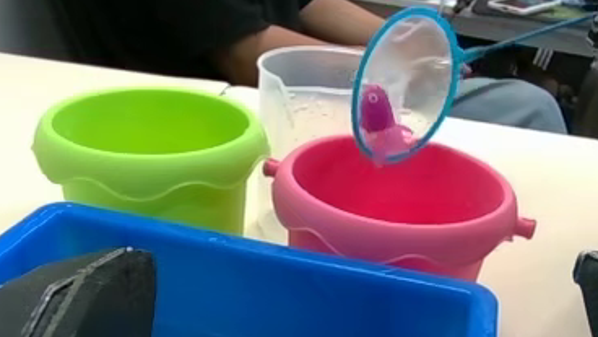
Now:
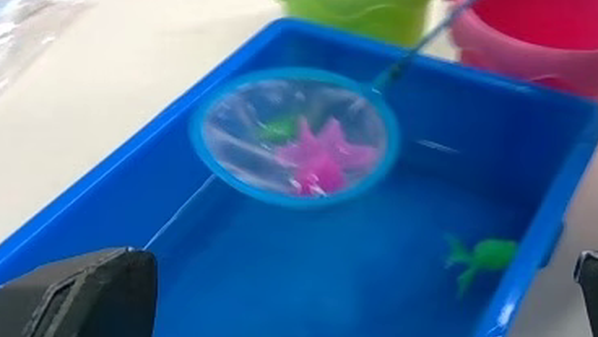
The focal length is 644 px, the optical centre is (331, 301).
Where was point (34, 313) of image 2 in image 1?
on the gripper
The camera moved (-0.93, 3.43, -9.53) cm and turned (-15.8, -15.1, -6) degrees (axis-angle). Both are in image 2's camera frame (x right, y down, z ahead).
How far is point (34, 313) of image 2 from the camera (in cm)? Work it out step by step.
Match in image 1: it moves with the camera, so can't triangulate
Estimated depth: about 6.7 cm
